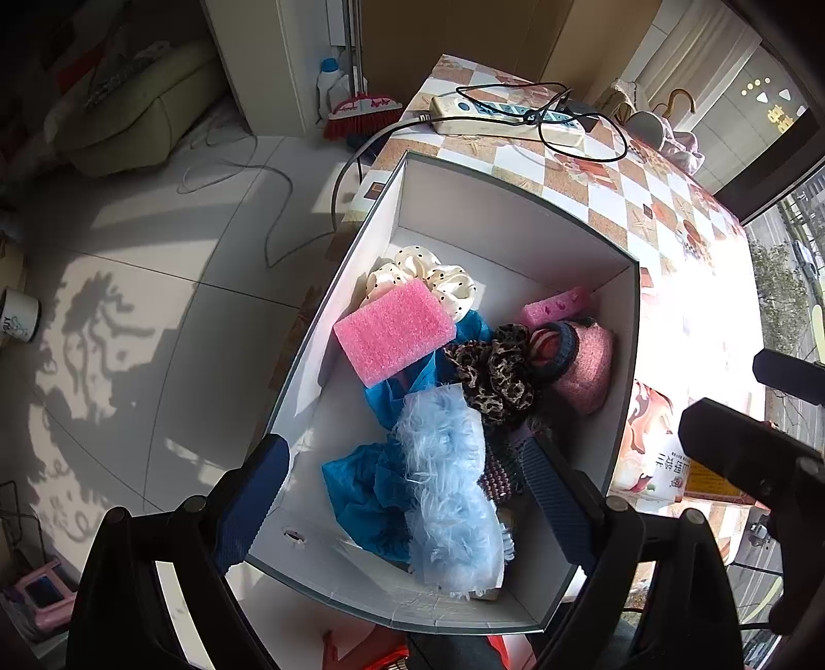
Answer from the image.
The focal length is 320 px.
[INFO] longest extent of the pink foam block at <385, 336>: 2.7 inches
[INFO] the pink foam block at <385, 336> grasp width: 1.9 inches
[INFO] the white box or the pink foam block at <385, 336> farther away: the white box
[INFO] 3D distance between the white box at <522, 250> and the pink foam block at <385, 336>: 5.9 inches
